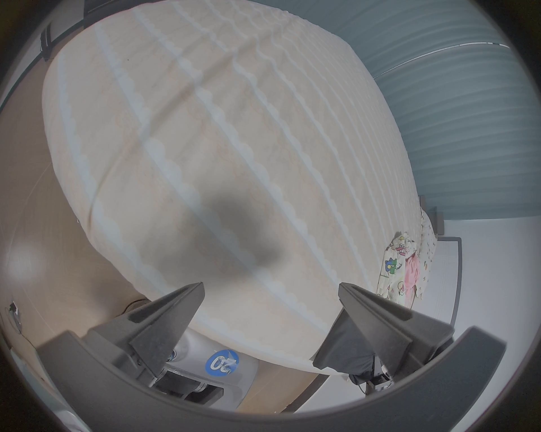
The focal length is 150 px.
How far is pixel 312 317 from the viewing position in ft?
0.644

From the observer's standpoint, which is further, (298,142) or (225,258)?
(298,142)

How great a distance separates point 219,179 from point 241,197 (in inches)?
1.14

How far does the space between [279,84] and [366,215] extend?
30.7 cm

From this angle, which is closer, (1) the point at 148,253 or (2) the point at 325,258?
(1) the point at 148,253

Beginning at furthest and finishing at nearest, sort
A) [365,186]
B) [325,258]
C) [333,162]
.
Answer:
1. [365,186]
2. [333,162]
3. [325,258]

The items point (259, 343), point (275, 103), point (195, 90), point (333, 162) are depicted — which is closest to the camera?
point (195, 90)

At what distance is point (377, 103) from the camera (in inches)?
19.67

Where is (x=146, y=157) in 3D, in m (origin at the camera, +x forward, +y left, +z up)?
(0.101, 0.110, 0.052)

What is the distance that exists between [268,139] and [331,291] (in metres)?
0.255

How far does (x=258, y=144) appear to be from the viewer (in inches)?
6.32

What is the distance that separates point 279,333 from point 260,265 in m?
0.108

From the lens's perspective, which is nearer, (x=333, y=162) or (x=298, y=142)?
(x=298, y=142)

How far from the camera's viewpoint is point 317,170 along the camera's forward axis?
0.691 feet

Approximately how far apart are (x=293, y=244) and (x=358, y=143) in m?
0.303

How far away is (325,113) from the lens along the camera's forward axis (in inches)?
9.20

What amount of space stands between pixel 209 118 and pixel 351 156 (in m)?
0.277

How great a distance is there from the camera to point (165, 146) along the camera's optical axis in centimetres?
11.0

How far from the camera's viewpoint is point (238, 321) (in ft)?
0.458

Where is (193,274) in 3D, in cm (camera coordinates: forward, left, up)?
(12.1, 7.0, -5.4)

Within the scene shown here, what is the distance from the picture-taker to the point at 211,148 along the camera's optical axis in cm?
13.3

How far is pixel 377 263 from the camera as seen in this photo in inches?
13.30

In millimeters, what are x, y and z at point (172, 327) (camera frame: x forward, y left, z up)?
(52, 47, -54)
